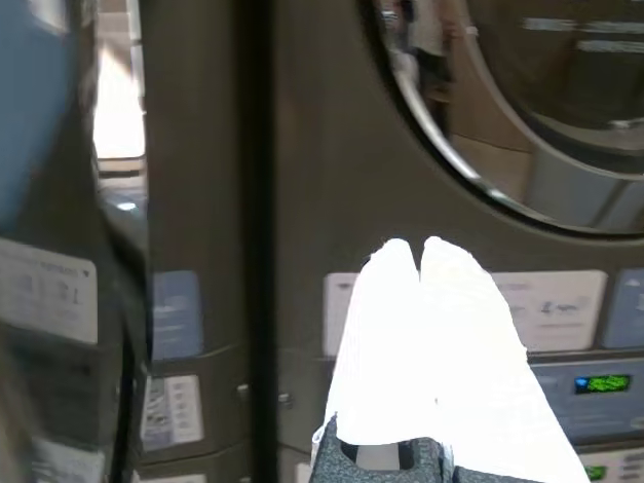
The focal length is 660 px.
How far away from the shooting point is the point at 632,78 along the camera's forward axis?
22.77 inches

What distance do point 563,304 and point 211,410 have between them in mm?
382

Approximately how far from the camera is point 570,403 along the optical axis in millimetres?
712

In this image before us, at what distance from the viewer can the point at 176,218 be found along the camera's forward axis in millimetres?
610

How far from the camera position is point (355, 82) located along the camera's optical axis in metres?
0.56

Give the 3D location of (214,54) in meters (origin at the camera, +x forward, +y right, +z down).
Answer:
(0.570, -0.088, -0.153)

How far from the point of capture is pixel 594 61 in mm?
568

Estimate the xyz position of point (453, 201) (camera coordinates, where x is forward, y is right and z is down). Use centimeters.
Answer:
(60.1, 11.9, -3.5)

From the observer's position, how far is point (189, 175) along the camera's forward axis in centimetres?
59.8

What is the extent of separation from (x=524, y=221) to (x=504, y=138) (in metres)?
0.09

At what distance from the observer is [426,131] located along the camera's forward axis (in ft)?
1.87

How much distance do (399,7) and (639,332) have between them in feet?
1.39

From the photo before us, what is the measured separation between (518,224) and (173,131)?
0.32m

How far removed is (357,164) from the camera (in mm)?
584

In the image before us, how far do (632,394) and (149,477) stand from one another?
544 mm

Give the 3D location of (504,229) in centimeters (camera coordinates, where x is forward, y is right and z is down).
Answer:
(61.6, 17.0, -1.1)

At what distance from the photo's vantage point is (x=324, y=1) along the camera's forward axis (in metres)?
0.54

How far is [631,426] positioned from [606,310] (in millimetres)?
177
